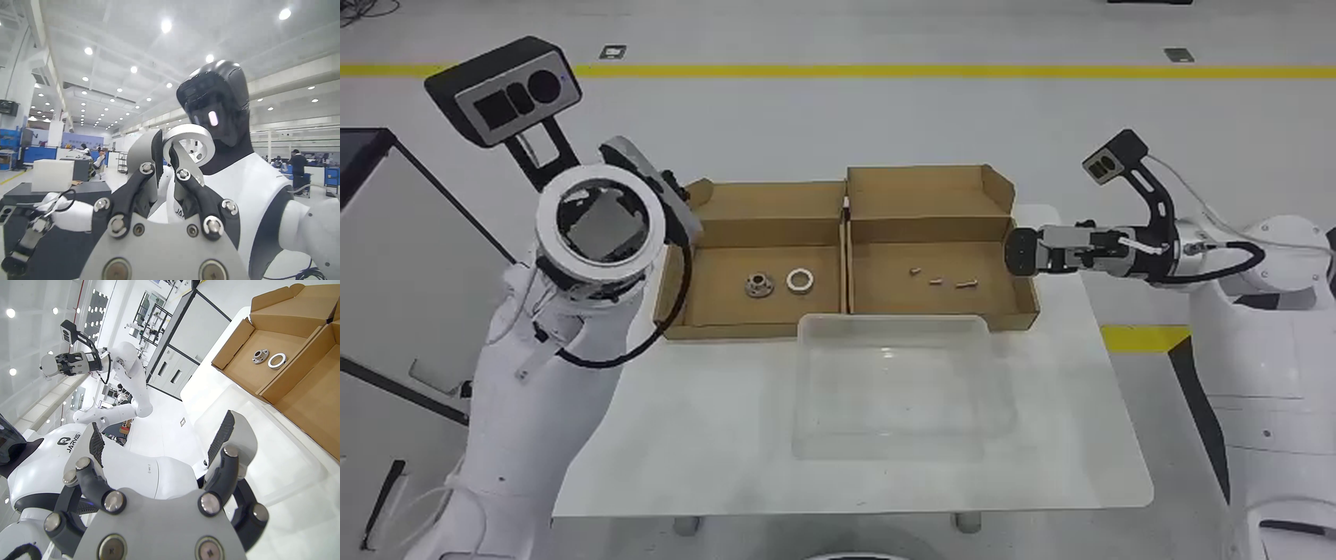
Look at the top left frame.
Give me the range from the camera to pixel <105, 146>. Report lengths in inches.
289.6 inches
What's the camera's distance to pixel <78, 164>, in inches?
126.5 inches
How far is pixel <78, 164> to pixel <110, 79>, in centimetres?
396.6 centimetres
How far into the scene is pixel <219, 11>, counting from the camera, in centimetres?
266.5 centimetres
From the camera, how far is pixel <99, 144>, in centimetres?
718.1 centimetres
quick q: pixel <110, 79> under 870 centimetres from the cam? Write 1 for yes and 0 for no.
1
